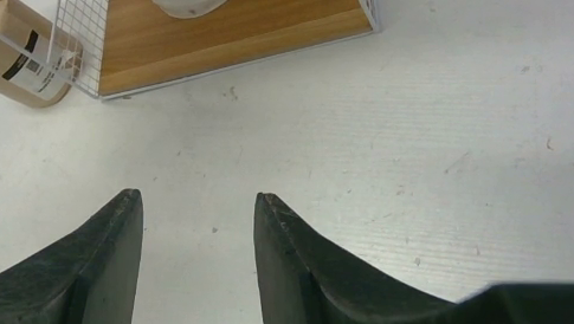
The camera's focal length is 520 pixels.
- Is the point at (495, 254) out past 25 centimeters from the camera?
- Yes.
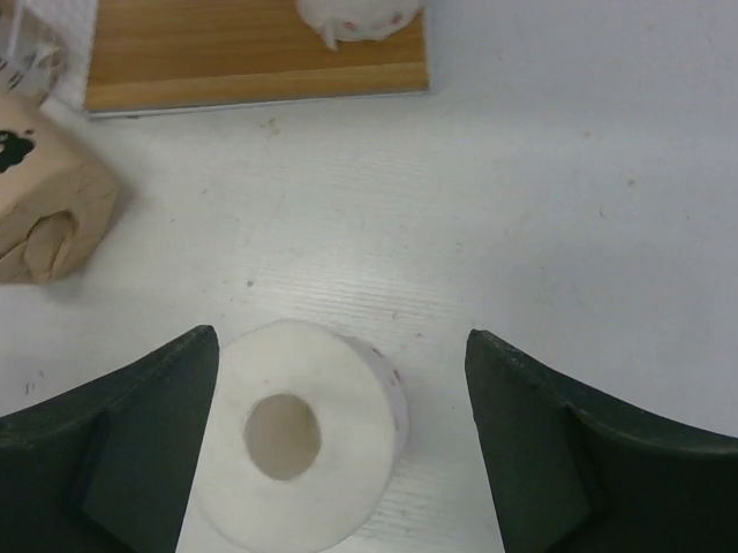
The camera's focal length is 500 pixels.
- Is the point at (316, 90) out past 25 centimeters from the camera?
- Yes.
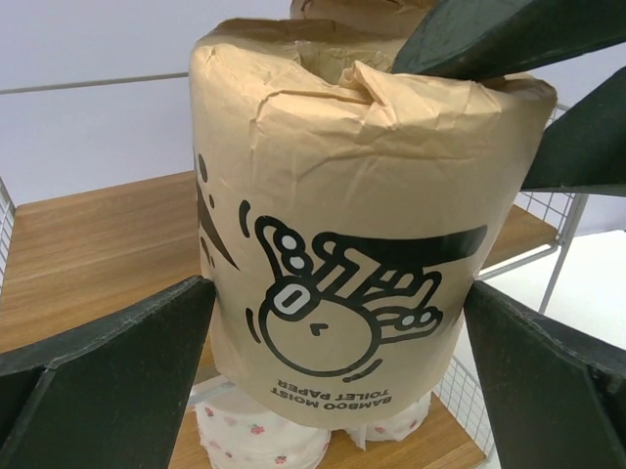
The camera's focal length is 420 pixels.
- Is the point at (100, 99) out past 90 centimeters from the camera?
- No.
